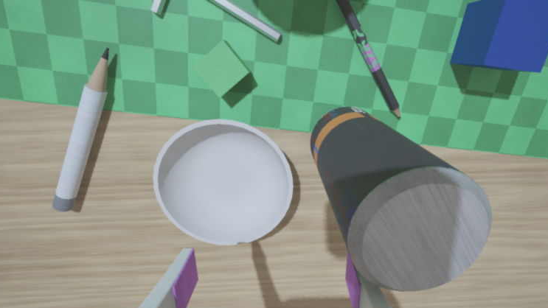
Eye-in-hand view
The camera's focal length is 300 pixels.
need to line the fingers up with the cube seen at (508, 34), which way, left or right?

right

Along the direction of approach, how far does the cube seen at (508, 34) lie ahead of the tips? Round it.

6 cm

